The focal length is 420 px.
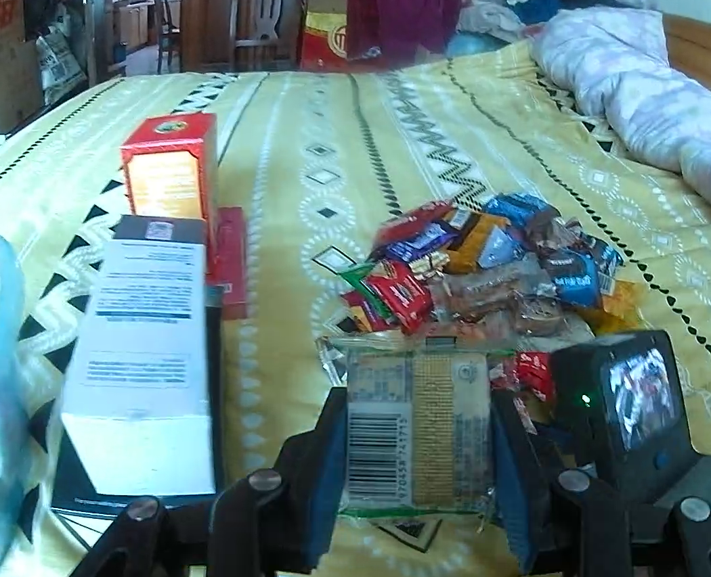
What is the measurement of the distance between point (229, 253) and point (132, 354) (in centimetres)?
27.8

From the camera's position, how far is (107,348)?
0.502ft

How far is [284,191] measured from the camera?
0.551 m

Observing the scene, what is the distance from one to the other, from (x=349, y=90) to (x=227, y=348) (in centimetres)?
86.8

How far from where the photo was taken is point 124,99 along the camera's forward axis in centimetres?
87.5

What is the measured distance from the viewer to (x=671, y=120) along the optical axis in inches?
25.85

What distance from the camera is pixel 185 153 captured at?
1.004ft

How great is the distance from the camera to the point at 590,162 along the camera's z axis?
0.718 metres

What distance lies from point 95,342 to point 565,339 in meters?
0.346

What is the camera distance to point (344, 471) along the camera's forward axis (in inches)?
3.75

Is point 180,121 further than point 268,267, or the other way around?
point 268,267

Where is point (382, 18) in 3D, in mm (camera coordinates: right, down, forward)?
(71, -1058, 1381)

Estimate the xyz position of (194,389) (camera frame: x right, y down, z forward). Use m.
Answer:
(-0.064, 0.039, 0.151)

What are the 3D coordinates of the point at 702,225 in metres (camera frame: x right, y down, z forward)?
(0.607, -0.121, 0.542)

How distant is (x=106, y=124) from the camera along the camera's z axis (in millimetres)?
734

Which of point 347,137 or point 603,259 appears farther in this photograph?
point 347,137

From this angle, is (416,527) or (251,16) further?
(251,16)

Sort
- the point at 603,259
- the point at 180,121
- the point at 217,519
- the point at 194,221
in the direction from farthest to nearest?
the point at 603,259, the point at 180,121, the point at 194,221, the point at 217,519

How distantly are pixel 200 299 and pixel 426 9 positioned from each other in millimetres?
1639

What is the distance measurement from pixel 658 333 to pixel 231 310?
0.335 metres

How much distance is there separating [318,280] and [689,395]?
40.8 cm

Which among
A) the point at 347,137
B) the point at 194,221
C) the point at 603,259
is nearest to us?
the point at 194,221

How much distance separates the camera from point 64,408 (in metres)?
0.125
